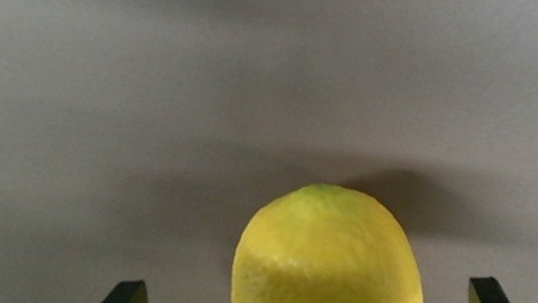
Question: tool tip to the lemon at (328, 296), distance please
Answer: 0.7 in

